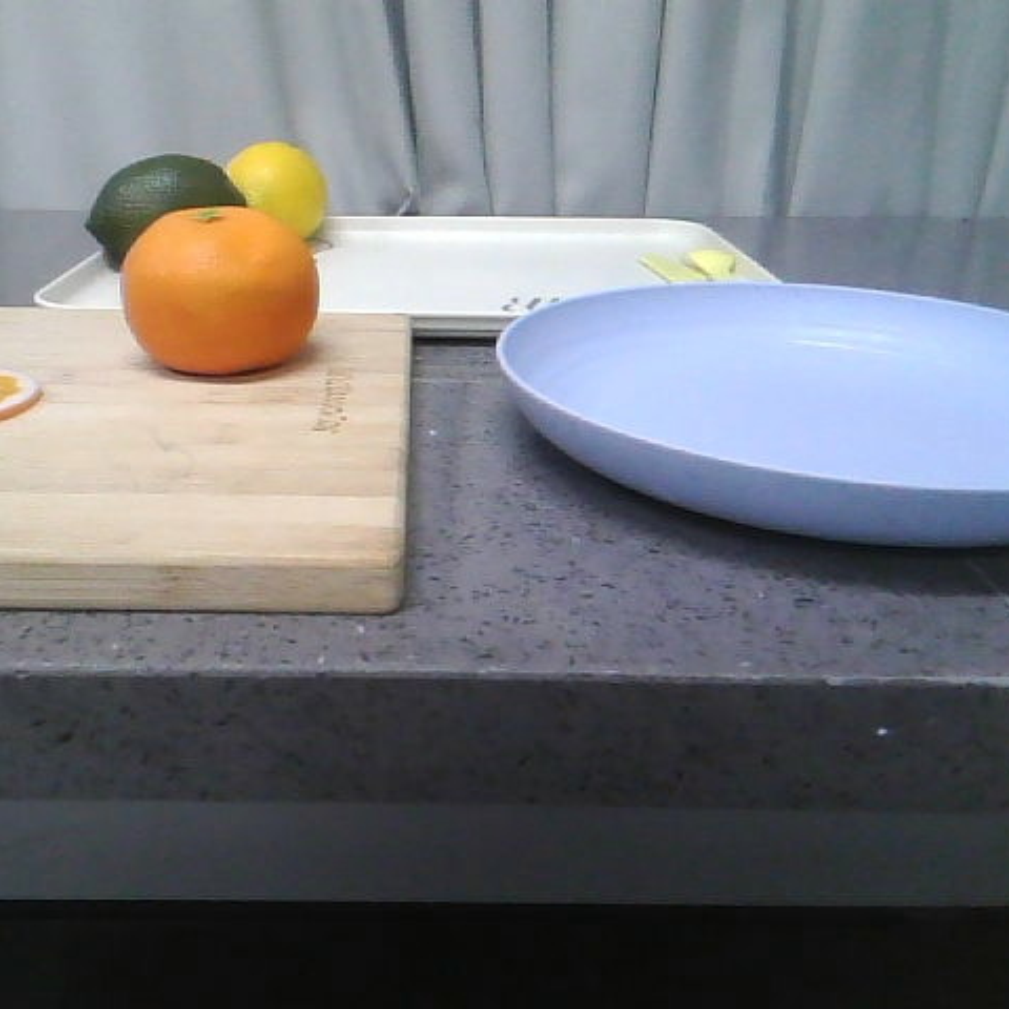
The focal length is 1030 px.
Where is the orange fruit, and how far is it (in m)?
(211, 291), 0.362 m
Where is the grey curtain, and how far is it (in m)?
(404, 108), 0.801 m
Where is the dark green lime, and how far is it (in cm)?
(143, 192), 58.4 cm
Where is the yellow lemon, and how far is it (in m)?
(276, 179), 0.638 m
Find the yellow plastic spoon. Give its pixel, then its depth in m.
(713, 263), 0.601 m
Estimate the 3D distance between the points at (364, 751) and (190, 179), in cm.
43.3
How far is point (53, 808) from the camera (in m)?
0.28
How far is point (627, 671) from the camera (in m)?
0.24
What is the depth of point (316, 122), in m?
0.84
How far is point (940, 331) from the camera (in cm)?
42.7
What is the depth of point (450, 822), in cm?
28.5
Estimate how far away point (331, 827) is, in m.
0.29
